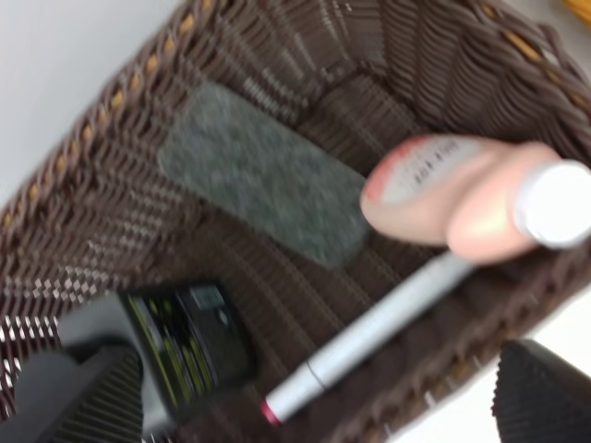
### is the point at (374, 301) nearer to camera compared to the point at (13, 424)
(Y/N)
N

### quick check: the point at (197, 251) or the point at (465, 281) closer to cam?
the point at (465, 281)

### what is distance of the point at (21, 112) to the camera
0.382 m

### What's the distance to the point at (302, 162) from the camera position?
0.272 m

